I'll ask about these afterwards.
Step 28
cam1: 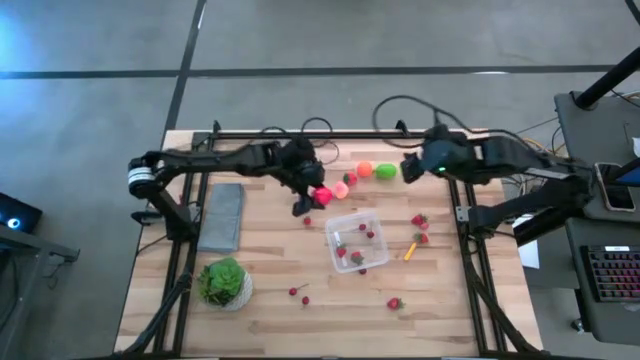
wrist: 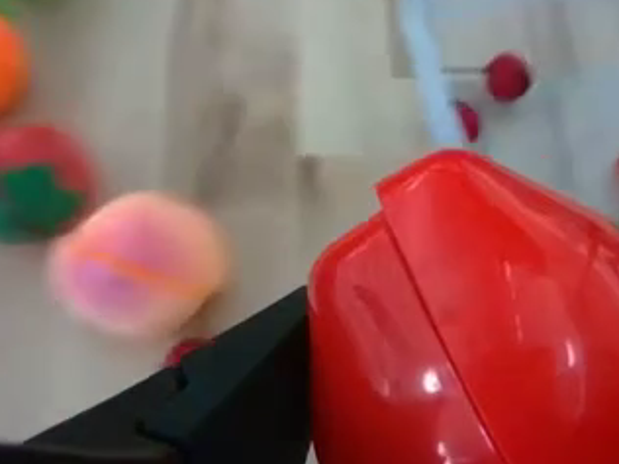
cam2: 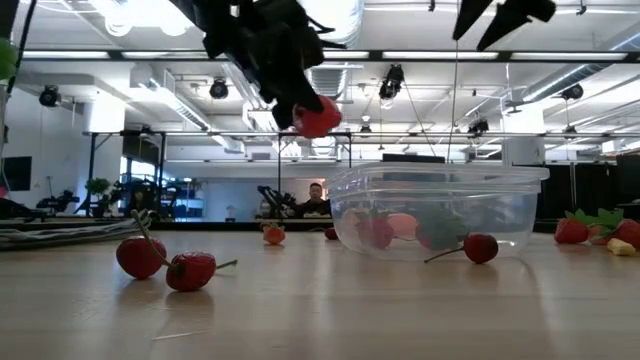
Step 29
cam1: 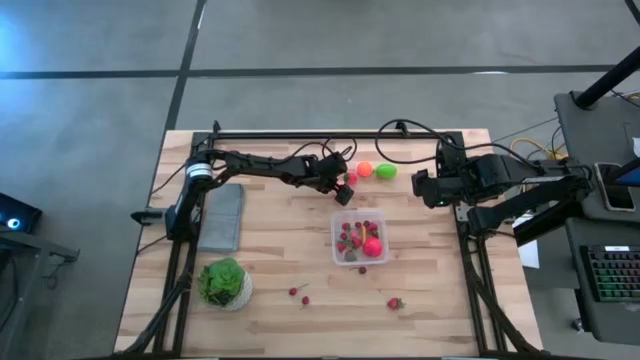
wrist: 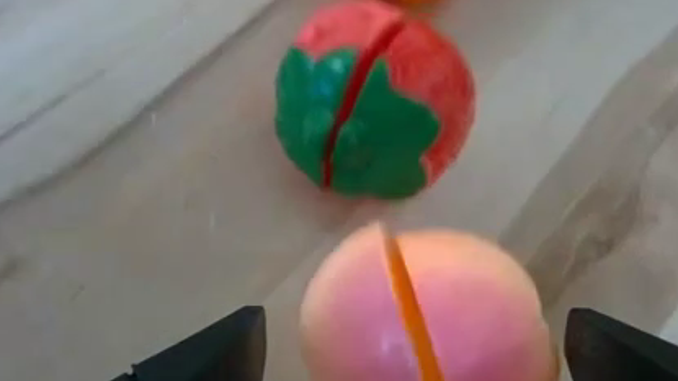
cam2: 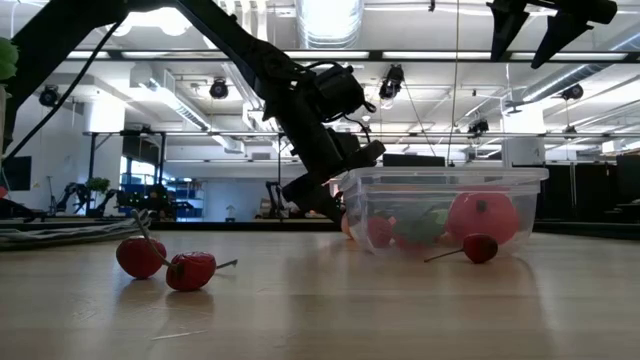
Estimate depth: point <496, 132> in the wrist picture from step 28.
about 11.6 inches
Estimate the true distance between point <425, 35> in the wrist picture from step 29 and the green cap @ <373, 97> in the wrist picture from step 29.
about 0.8 inches
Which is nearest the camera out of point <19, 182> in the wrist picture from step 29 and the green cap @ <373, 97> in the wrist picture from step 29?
the green cap @ <373, 97> in the wrist picture from step 29
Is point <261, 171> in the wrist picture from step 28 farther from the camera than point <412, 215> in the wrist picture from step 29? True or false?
true
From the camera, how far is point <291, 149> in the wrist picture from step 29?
about 4.7 inches
